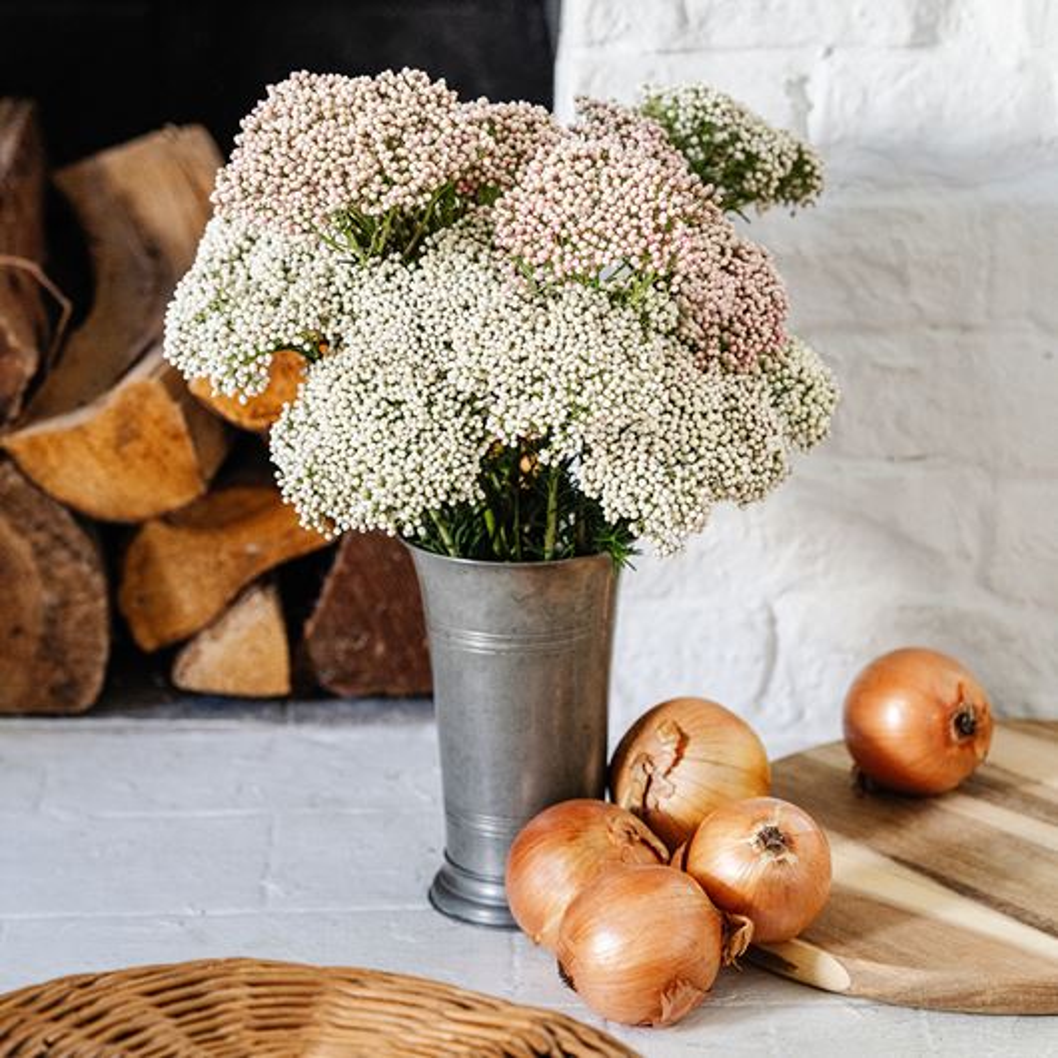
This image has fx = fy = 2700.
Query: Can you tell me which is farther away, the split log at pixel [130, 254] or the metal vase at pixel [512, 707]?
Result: My answer is the split log.
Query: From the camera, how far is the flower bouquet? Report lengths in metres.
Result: 1.22 m.
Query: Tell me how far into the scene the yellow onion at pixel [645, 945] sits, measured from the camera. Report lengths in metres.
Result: Close to 1.23 m.
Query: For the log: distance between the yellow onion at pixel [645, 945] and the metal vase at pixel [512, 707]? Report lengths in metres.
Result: Approximately 0.15 m.
